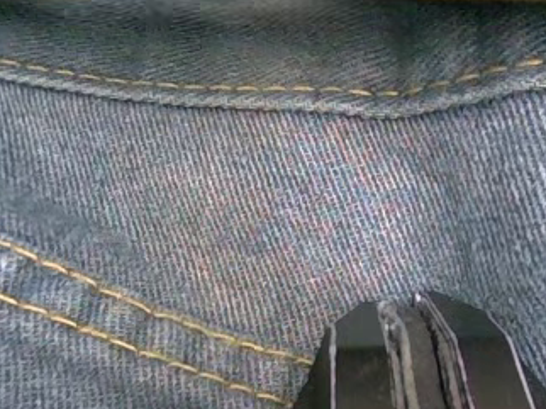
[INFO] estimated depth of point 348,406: 6.5 centimeters.
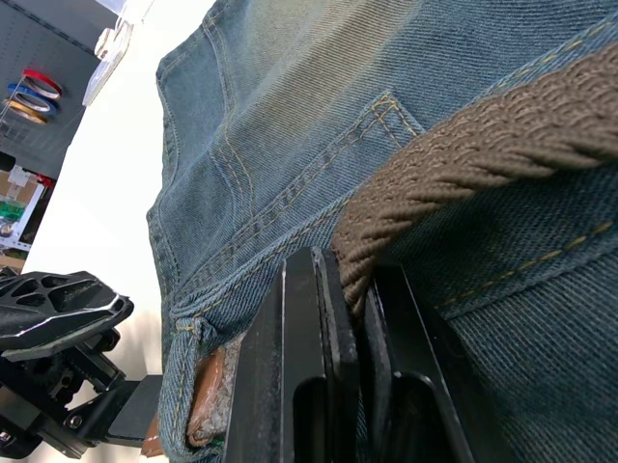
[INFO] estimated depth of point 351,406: 6.2 centimeters.
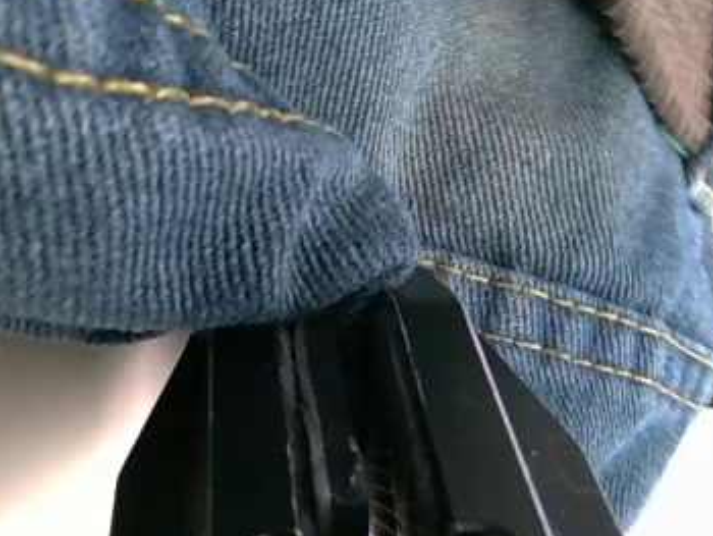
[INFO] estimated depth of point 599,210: 11.5 centimeters.
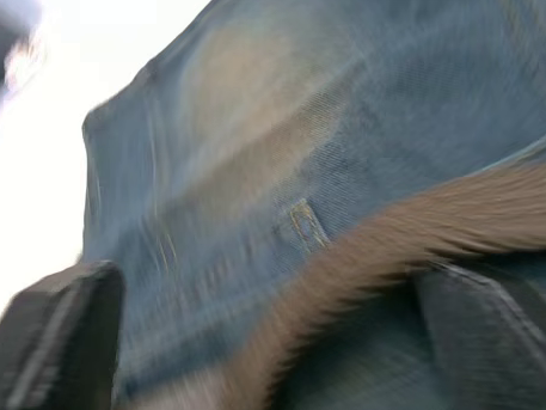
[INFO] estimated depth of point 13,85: 65.8 centimeters.
